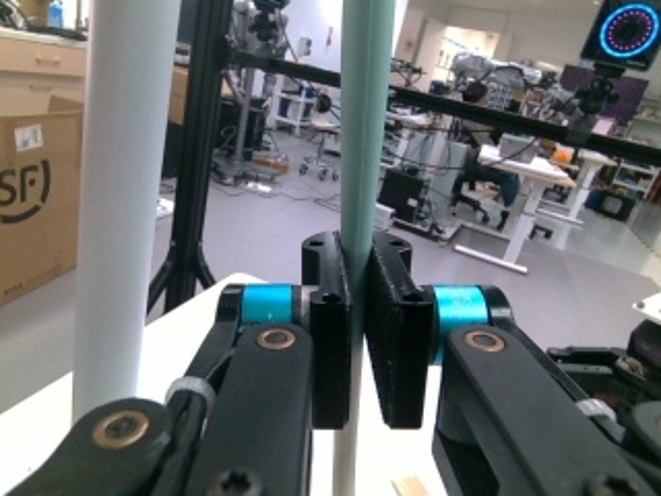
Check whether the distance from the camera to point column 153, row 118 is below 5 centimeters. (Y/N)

N

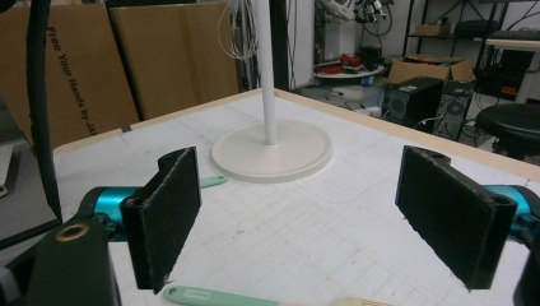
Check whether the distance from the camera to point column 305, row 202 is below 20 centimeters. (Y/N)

N

